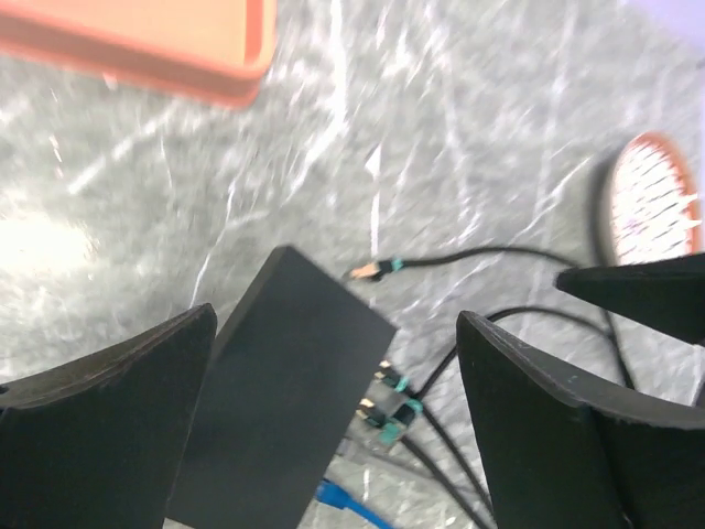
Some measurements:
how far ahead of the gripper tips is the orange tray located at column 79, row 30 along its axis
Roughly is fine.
Approx. 13 centimetres.

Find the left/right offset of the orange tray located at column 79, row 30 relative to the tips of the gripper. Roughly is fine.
12 centimetres to the left, more or less.

